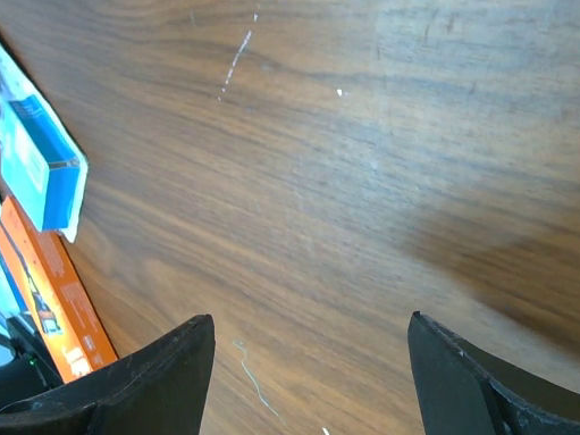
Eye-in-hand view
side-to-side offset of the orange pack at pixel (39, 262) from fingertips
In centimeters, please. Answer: Left 24.3 cm
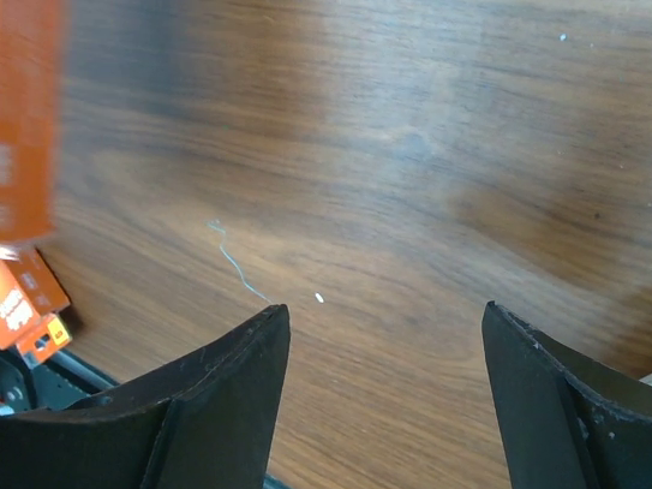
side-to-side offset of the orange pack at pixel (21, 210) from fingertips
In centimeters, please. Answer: Left 12.8 cm
